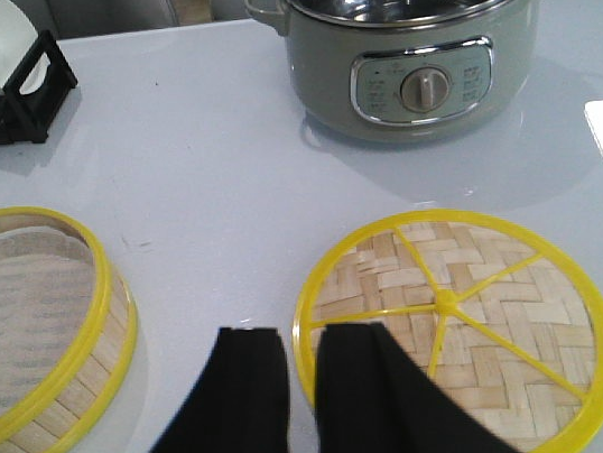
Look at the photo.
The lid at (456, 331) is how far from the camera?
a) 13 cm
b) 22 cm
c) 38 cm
c
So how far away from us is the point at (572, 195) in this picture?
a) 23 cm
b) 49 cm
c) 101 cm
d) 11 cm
b
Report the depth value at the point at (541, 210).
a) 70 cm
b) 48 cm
b
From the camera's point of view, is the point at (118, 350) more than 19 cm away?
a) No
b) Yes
b
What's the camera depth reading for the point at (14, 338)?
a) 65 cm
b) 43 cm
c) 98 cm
b
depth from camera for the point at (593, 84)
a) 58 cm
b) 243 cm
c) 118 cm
a
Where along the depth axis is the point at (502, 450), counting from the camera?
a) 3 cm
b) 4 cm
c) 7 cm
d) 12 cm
c
